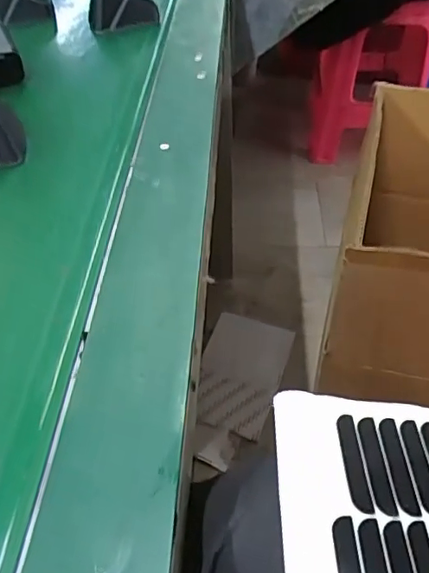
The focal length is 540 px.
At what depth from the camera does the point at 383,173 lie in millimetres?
847

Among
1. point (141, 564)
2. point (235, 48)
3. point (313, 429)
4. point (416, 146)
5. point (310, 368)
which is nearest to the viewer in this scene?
point (141, 564)

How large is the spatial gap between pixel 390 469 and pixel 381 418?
0.021m

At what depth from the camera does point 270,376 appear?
1138mm

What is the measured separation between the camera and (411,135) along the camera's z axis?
783mm

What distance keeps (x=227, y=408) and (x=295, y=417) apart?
2.856 ft

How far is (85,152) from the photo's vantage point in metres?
0.382

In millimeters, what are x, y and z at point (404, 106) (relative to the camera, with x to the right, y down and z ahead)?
(262, -247, 752)

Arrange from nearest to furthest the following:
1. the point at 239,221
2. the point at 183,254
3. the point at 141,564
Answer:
1. the point at 141,564
2. the point at 183,254
3. the point at 239,221

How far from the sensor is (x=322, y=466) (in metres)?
0.196

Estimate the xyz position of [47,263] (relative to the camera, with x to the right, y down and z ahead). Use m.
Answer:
(-0.096, -0.013, 0.308)

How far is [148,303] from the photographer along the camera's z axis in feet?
0.898

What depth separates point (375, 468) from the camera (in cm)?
20.0

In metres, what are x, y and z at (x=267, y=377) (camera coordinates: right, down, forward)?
(0.112, 0.193, 1.135)

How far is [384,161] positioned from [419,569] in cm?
73.5

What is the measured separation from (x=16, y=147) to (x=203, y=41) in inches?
8.32

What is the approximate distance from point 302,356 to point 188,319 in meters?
1.035

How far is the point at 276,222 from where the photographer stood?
5.064ft

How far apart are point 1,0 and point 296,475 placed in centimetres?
59.9

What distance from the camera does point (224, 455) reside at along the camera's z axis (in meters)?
1.001

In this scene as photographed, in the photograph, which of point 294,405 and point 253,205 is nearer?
point 294,405

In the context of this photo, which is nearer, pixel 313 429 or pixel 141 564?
pixel 141 564

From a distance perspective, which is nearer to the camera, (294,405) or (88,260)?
(294,405)
